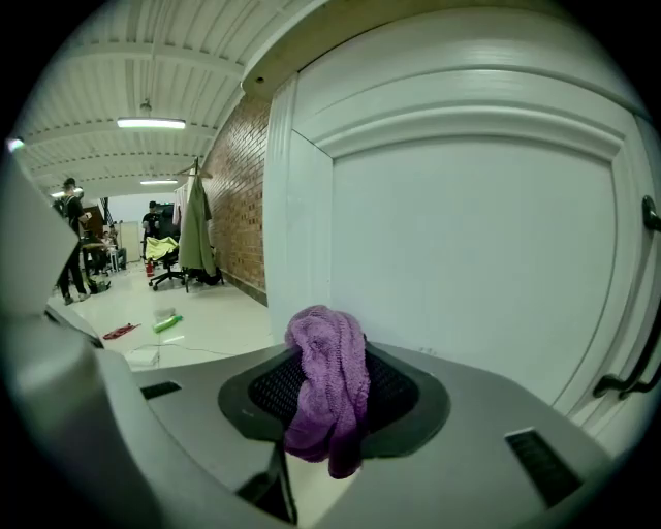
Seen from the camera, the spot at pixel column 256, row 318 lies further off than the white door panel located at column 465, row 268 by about 36.5 in.
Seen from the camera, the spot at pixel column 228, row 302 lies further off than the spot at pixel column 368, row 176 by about 44.5 in.
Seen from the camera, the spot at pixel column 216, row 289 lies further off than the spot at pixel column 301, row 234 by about 53.9 in.
